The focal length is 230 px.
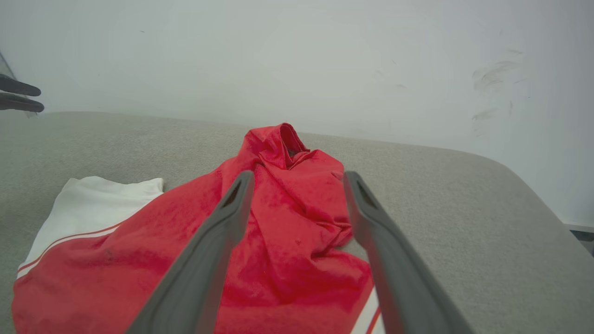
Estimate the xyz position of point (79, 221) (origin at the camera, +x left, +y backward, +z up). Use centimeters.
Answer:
(25.4, -25.4, -6.8)

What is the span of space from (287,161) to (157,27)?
0.546m

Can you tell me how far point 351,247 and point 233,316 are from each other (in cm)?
13.3

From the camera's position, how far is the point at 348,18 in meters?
0.477

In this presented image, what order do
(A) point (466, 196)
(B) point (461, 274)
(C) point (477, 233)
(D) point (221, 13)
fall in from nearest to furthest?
(B) point (461, 274) < (C) point (477, 233) < (A) point (466, 196) < (D) point (221, 13)

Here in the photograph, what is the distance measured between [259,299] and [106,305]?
0.122 metres

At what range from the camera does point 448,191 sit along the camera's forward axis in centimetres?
32.5

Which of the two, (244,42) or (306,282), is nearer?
(306,282)

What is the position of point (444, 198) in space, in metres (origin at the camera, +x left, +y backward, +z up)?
(-0.208, -0.311, -0.048)

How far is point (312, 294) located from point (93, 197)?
0.985 ft

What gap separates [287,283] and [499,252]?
0.244 meters

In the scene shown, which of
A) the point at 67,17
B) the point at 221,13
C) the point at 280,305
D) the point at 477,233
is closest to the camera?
the point at 280,305

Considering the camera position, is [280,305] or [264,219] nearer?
[280,305]

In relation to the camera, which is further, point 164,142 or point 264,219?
point 164,142

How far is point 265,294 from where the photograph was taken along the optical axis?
18.6cm

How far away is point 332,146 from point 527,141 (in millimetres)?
522

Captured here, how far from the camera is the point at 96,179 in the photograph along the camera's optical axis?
313mm

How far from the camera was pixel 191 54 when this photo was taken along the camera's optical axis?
0.584 meters

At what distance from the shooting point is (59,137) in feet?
1.376

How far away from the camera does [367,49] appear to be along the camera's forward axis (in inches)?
19.76

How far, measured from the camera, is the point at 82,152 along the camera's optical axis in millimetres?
373

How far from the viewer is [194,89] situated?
0.638 metres

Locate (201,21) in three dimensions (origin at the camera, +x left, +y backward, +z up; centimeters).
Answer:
(22.7, -53.5, 34.5)
